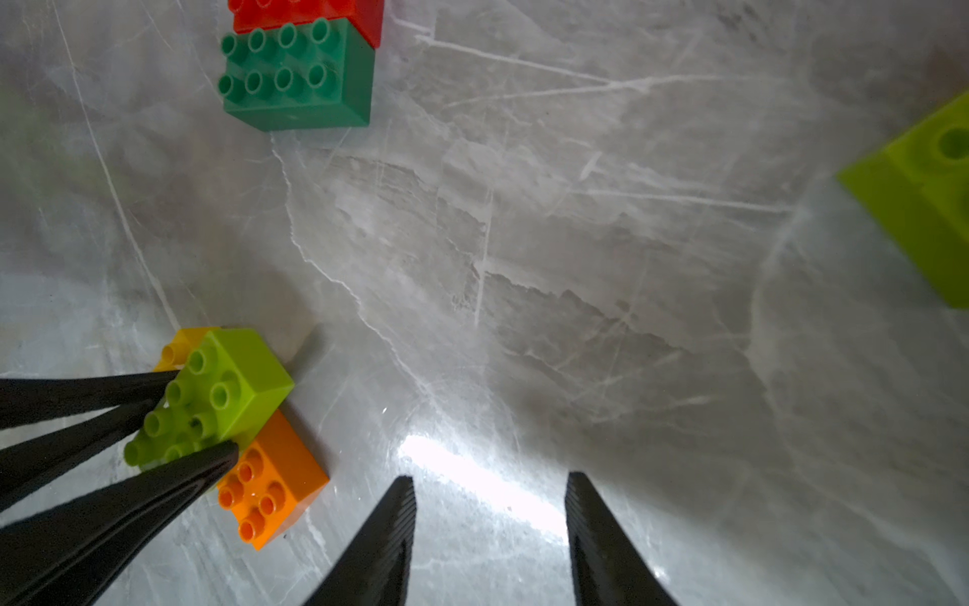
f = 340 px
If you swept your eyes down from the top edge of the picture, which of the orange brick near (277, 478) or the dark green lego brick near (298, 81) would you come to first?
The dark green lego brick.
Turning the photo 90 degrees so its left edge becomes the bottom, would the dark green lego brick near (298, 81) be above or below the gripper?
Below.
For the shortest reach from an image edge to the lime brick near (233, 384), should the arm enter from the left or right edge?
Left.
